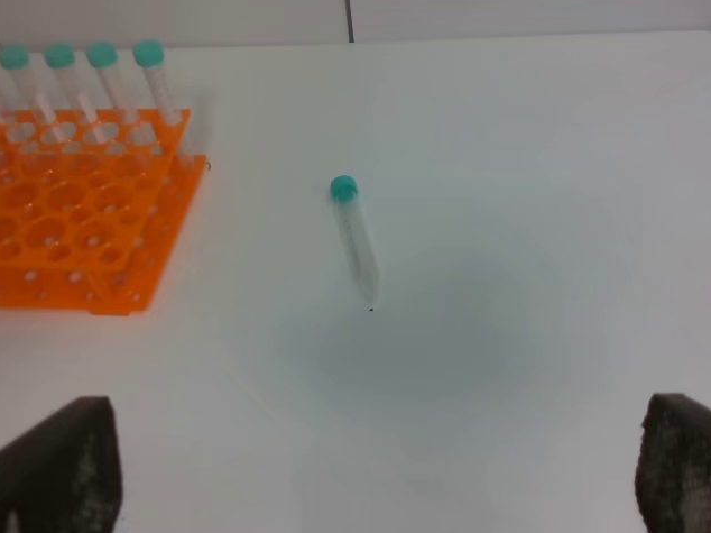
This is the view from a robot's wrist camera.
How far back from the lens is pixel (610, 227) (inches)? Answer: 20.4 inches.
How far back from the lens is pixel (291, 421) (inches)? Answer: 16.6 inches.
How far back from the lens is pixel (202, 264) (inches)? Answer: 20.6 inches.
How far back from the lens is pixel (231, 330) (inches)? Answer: 18.7 inches.
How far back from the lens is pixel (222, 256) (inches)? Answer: 20.7 inches.
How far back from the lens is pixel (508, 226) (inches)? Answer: 20.7 inches.
